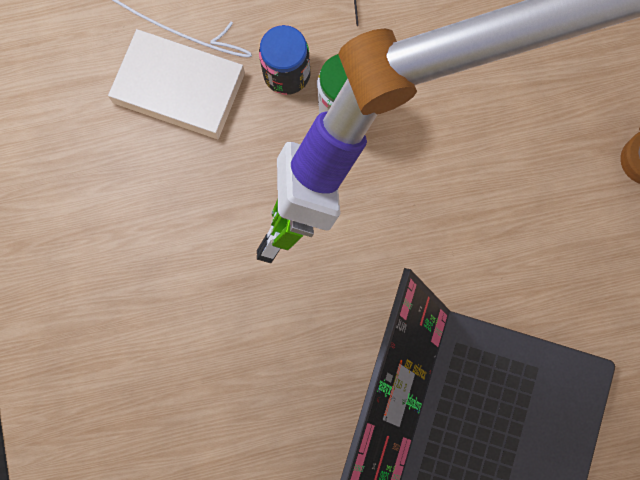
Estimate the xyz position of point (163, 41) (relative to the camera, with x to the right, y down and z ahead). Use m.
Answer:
(-0.216, -0.275, 1.300)

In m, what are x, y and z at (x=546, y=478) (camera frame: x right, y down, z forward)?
(0.287, 0.302, 1.189)

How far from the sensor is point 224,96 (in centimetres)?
128.2

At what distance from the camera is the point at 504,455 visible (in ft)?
3.92

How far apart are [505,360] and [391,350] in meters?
0.24

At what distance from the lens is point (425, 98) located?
130.8 centimetres

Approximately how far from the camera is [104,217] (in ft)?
4.20

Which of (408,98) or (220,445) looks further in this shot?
(220,445)

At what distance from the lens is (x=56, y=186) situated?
50.86 inches

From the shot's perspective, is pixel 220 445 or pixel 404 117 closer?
pixel 220 445

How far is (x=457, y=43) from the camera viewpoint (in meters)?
0.80

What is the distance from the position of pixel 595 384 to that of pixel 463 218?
0.905ft

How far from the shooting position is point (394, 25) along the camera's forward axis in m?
1.33

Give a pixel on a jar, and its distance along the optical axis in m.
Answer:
[285,59], 1.223 m

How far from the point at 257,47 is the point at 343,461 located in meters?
0.58

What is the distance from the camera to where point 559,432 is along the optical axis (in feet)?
3.94

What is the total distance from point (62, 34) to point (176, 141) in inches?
9.13
